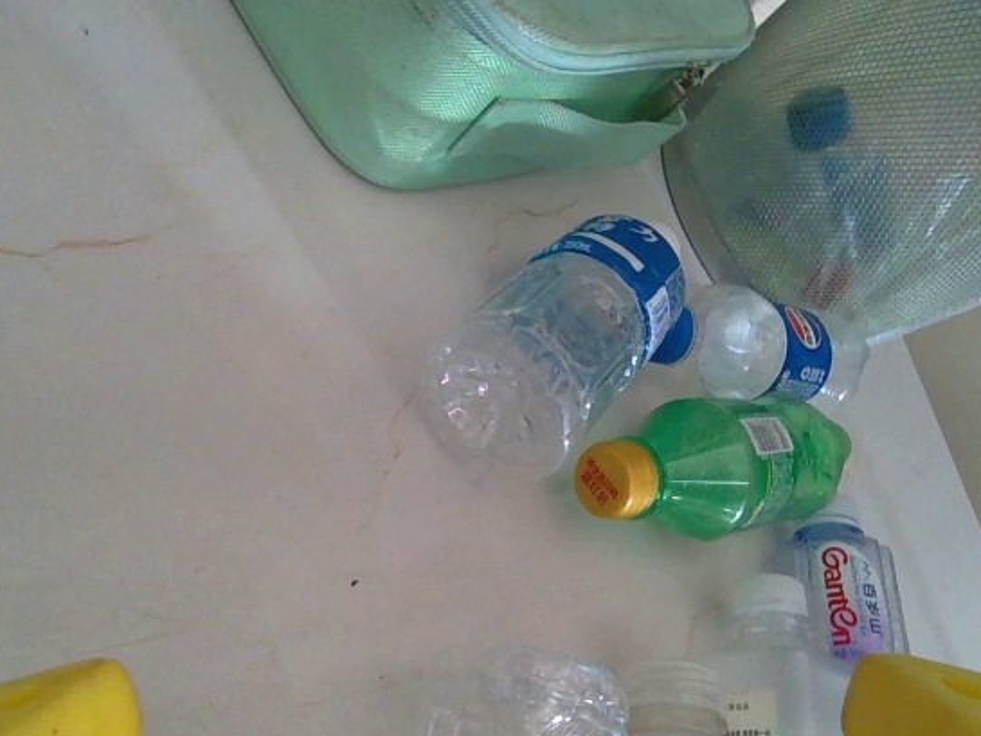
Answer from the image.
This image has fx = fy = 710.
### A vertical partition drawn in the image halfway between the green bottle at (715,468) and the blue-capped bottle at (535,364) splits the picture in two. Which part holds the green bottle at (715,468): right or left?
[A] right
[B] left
[A] right

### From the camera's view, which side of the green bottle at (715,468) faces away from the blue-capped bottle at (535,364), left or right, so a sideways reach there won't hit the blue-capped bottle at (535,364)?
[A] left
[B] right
[B] right

